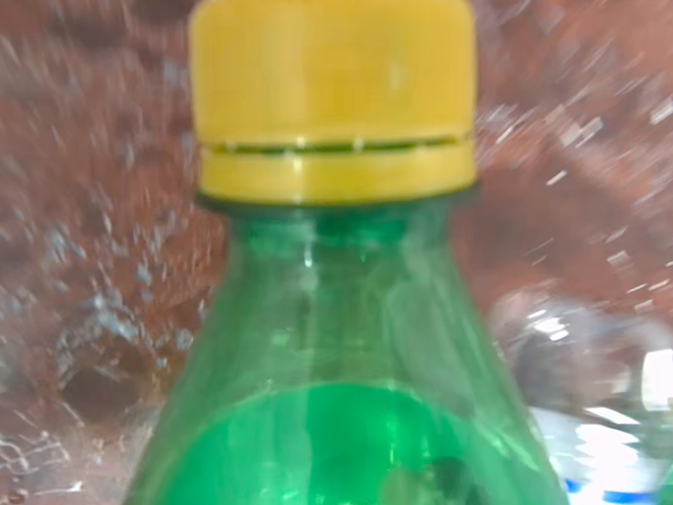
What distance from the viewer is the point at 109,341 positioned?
13.2 centimetres

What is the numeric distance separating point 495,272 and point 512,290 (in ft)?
0.039

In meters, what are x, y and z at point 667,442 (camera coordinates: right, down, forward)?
(0.098, 0.052, 0.132)

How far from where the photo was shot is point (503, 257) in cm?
17.7

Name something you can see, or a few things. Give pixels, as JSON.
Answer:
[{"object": "yellow cap", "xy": [331, 85]}, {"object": "green bottle", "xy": [341, 454]}]

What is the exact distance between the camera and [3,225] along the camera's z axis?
12.1 cm

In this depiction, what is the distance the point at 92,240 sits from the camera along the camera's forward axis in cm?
12.8

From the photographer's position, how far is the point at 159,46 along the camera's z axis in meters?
0.128

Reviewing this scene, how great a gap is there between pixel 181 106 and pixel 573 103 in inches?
5.88

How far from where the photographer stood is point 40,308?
0.126m

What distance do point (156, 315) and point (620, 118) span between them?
195 mm

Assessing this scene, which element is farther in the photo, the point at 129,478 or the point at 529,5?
the point at 529,5

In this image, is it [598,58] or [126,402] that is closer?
[126,402]

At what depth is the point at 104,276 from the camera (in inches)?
5.12

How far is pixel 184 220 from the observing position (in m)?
0.136

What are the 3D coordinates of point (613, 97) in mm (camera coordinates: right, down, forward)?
(116, -60, 187)

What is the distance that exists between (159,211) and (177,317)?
30 millimetres
